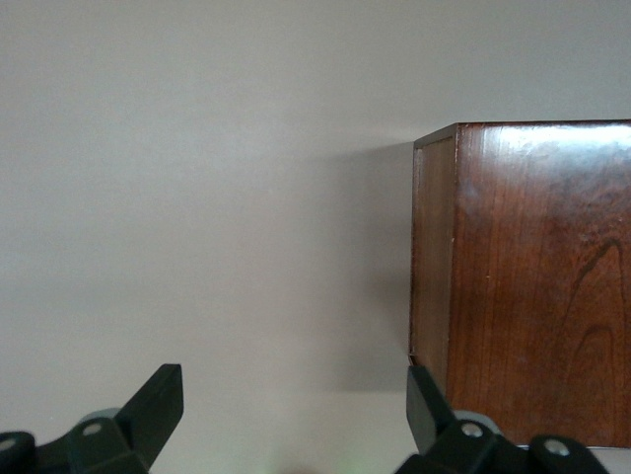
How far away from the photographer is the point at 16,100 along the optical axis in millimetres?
595

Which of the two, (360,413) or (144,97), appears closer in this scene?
(144,97)

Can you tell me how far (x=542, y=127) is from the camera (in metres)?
0.36

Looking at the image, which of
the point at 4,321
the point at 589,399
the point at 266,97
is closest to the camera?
the point at 589,399

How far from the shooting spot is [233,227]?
0.61 meters

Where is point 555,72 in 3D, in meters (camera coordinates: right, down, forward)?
(0.342, -0.243, 0.547)

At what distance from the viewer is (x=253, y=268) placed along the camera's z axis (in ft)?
2.04

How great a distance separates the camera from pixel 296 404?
0.66 meters

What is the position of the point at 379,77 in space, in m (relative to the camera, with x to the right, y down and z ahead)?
(0.089, -0.241, 0.562)

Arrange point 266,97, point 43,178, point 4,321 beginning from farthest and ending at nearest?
point 4,321
point 43,178
point 266,97

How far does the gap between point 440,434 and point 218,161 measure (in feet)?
1.81

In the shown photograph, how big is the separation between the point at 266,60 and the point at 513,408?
1.822 ft

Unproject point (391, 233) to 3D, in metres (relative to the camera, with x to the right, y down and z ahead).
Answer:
(0.115, -0.012, 0.598)

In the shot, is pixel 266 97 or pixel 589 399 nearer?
pixel 589 399

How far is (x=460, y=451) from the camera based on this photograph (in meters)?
0.10

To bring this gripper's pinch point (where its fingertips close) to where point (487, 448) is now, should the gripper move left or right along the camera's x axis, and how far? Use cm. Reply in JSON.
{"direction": "right", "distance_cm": 5.4}

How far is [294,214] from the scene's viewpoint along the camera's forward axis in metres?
0.60

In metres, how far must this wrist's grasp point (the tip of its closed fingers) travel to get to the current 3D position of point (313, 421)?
0.56

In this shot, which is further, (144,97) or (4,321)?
(4,321)

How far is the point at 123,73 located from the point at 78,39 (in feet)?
0.27

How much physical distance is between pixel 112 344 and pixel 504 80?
757 mm

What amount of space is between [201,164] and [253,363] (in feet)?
1.12

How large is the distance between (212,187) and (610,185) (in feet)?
1.67

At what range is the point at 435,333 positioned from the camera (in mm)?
452

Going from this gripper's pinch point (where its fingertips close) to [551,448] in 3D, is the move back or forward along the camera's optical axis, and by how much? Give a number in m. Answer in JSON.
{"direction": "back", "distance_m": 0.069}

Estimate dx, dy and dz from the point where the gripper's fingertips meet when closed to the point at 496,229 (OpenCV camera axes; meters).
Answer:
(0.187, -0.074, 0.214)

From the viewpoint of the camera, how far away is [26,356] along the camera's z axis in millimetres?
667
